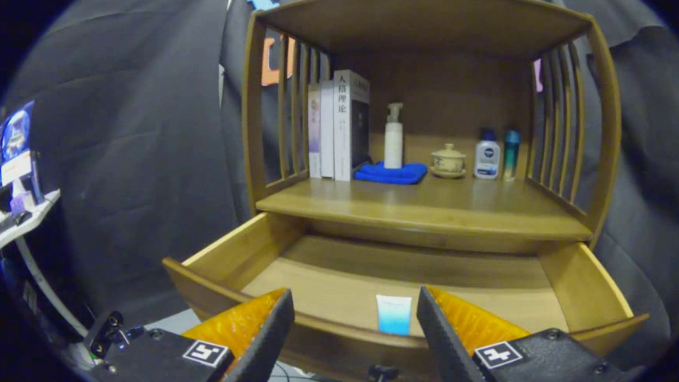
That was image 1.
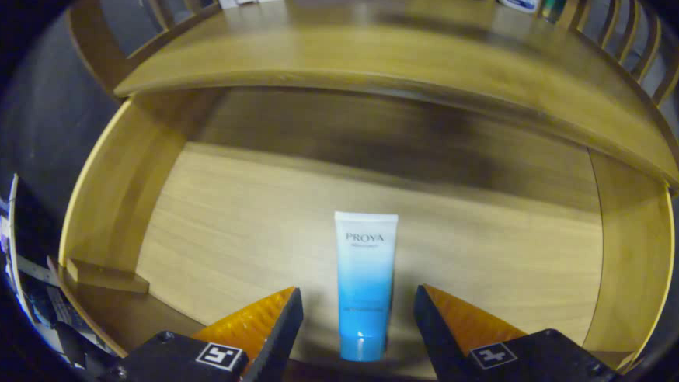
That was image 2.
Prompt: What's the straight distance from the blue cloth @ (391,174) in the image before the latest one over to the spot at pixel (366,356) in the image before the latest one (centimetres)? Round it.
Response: 42 centimetres

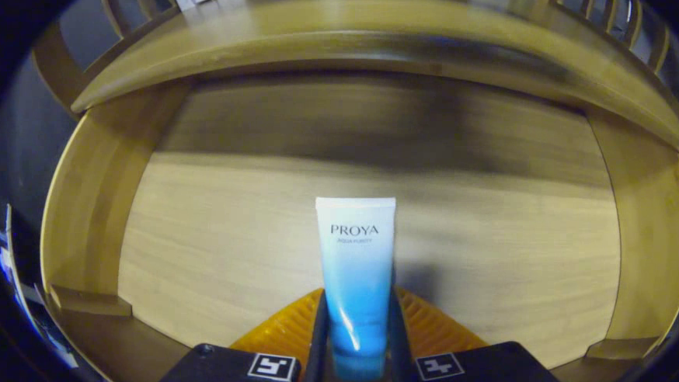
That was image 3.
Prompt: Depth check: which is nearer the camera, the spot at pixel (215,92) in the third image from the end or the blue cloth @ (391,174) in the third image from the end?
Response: The blue cloth @ (391,174) in the third image from the end

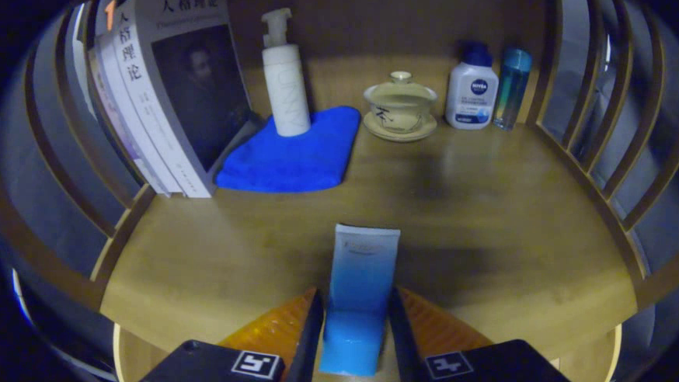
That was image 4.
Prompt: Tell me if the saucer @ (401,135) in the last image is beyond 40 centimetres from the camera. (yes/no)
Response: No

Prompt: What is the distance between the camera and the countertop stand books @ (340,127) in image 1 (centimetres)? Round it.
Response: 50 centimetres

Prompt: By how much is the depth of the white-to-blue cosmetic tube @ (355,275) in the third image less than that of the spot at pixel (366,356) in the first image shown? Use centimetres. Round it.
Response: 3 centimetres

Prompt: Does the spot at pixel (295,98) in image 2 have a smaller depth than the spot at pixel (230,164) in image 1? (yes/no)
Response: Yes

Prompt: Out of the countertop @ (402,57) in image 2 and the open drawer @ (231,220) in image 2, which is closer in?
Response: The countertop

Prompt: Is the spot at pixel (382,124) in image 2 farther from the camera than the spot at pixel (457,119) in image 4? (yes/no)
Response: No

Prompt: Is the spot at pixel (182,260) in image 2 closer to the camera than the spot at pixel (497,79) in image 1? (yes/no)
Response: Yes

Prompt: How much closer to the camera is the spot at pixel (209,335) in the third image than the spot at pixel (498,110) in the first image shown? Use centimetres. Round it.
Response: 37 centimetres

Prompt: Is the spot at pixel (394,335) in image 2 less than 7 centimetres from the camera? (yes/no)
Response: No

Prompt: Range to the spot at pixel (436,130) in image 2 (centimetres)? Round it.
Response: 23 centimetres

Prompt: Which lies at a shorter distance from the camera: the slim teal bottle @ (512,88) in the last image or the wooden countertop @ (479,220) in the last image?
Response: The wooden countertop

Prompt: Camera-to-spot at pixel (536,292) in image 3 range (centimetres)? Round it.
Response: 12 centimetres

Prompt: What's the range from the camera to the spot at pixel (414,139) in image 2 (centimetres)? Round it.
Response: 23 centimetres

